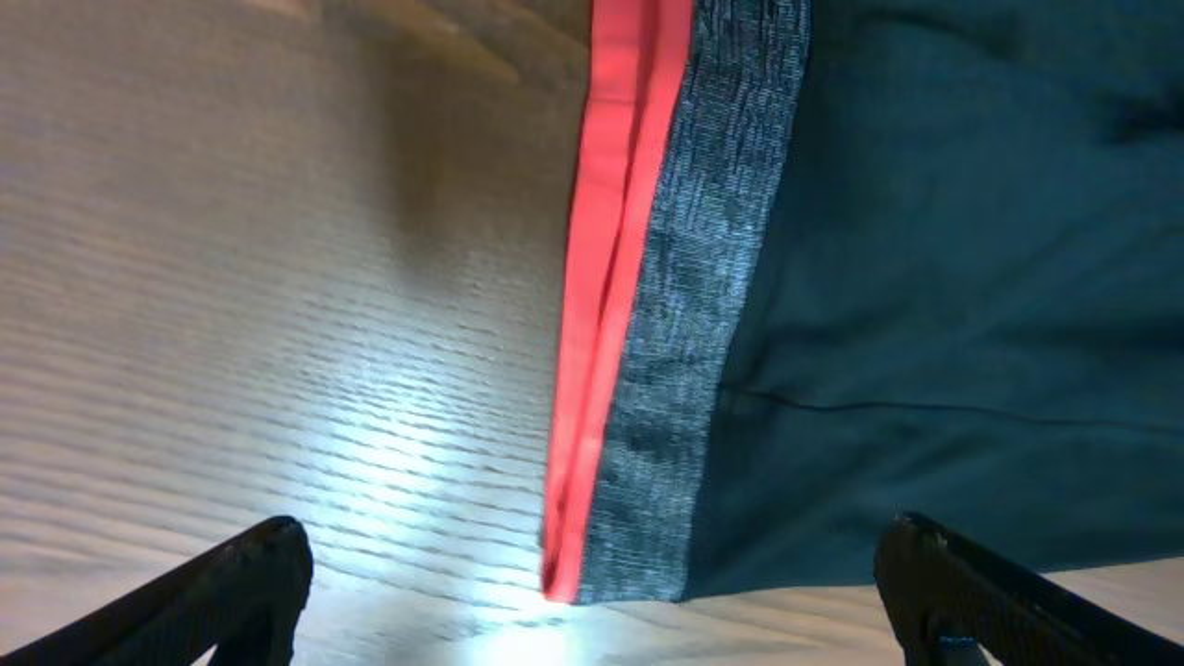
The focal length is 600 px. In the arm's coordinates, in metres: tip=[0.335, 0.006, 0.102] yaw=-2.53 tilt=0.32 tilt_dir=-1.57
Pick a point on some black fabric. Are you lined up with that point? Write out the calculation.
Black fabric: at (951, 389)
Where the gripper would land: (531, 370)
Gap right in the picture ≈ 0.164 m
Gap up in the picture ≈ -0.013 m
Picture right, in the arm's axes = (cos(yaw), sin(yaw)) = (cos(-2.53), sin(-2.53)) = (-0.819, -0.574)
Picture up, in the arm's axes = (-sin(yaw), cos(yaw)) = (0.574, -0.819)
Move = gap right * picture right + gap up * picture up = 0.164 * (-0.819, -0.574) + (-0.013) * (0.574, -0.819) = (-0.142, -0.083) m
Target = tip + move = (0.335, 0.006) + (-0.142, -0.083) = (0.193, -0.077) m
Distance to move = sqrt((-0.142)^2 + (-0.083)^2) = 0.164 m
Lined up (within 0.02 m)? 0.164 >= 0.02, so no
